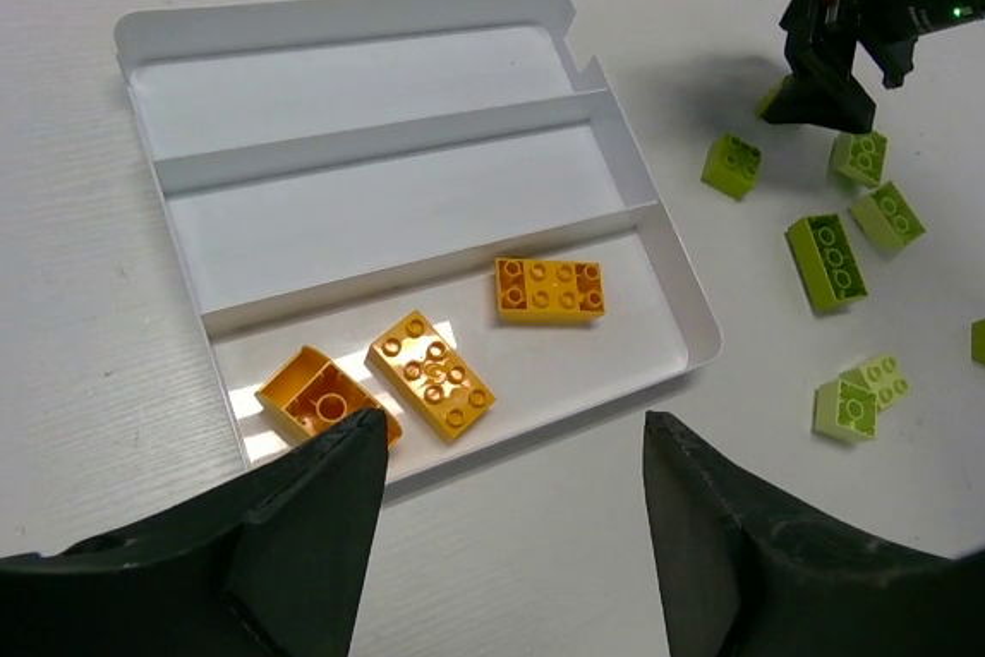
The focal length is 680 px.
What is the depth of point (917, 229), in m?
0.498
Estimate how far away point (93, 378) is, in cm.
31.1
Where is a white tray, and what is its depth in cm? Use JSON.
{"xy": [352, 150], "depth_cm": 37.8}
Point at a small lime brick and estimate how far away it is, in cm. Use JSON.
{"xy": [730, 170], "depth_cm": 45.7}
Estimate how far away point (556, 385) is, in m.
0.386
